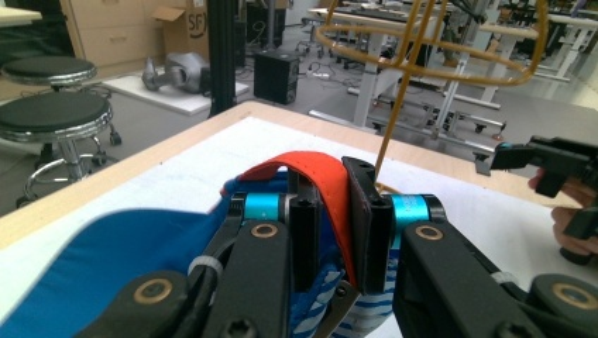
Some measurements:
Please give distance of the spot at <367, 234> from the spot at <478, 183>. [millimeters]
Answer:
455mm.
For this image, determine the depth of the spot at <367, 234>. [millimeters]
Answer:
77mm.
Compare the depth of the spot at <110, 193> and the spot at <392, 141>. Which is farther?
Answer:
The spot at <392, 141>.
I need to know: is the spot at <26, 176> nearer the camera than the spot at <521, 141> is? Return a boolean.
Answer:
True
